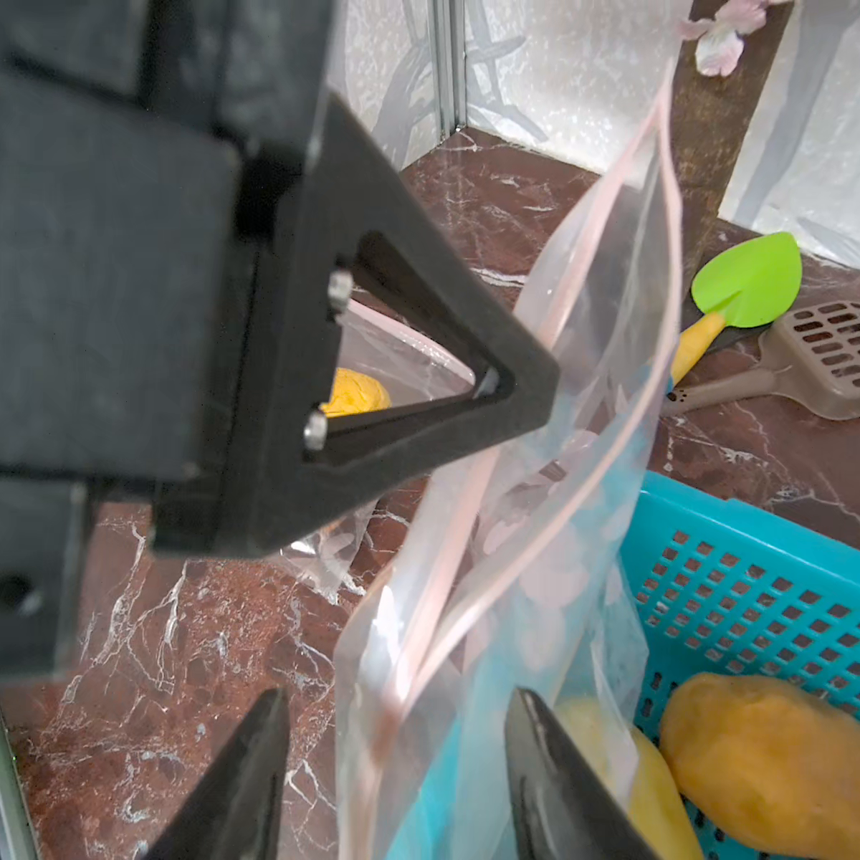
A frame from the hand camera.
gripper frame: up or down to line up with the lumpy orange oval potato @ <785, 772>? Down
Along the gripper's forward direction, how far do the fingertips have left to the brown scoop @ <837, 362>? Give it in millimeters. Approx. 273 millimeters
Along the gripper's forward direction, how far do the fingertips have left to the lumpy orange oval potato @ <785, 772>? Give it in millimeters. Approx. 61 millimeters
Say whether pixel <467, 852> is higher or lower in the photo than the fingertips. Lower
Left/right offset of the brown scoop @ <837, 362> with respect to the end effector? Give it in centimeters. Right by 32 centimeters
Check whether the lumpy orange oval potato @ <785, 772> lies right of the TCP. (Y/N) Y
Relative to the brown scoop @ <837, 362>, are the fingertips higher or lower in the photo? Lower
